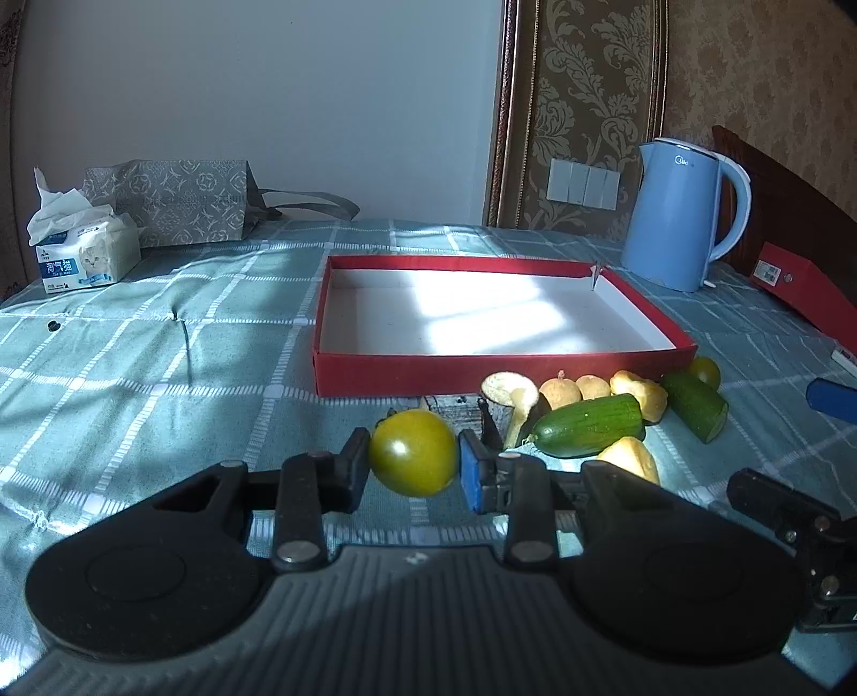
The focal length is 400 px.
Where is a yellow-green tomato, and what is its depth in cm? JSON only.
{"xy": [412, 448], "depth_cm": 12.8}
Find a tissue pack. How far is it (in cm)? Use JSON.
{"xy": [94, 255], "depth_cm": 36.0}
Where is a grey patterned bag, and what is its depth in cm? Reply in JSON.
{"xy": [180, 201], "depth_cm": 48.0}
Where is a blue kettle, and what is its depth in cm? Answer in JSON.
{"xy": [670, 247], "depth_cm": 51.0}
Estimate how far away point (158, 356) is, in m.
0.274
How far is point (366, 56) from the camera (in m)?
0.641
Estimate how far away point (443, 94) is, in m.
0.688
